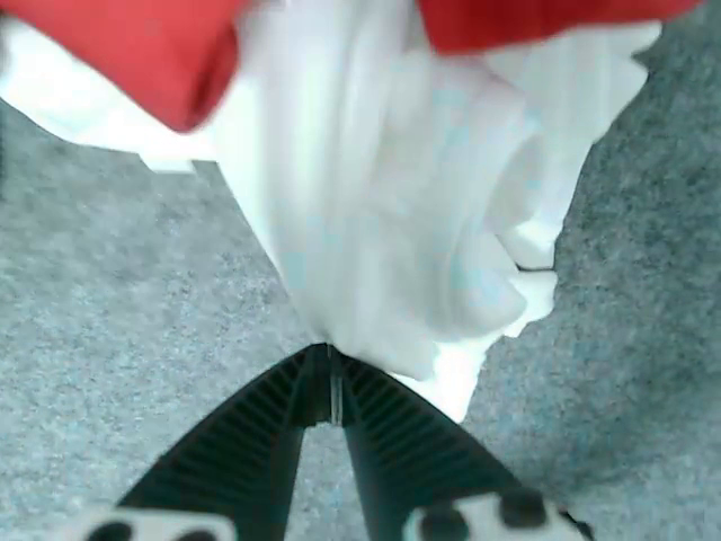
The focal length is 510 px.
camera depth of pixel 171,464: 0.09 m.
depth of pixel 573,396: 0.21 m.
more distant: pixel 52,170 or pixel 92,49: Pixel 52,170.
